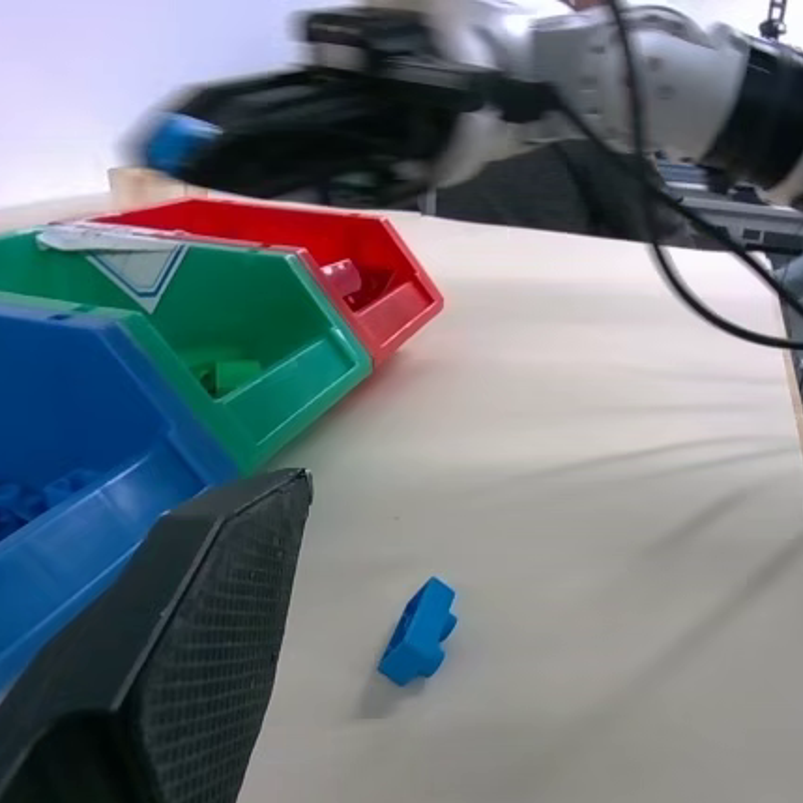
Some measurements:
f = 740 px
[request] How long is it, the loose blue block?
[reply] 4 centimetres
